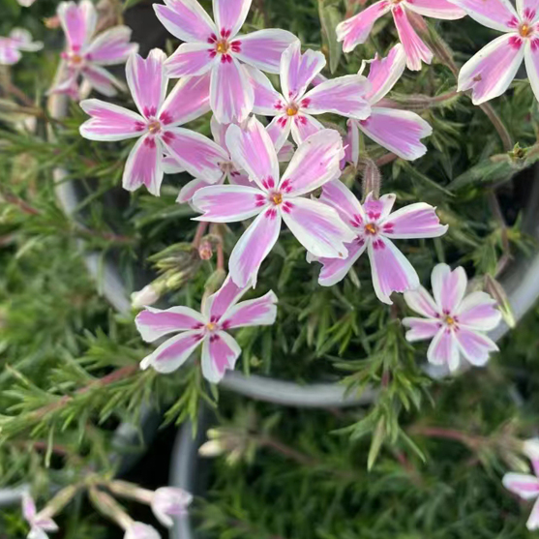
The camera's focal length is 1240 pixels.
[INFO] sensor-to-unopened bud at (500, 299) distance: 22 centimeters.
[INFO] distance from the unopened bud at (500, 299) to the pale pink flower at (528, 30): 5 centimeters.
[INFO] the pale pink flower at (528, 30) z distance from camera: 19 centimeters.
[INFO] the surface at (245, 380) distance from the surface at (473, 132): 6 centimeters.
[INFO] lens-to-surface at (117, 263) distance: 24 centimeters.
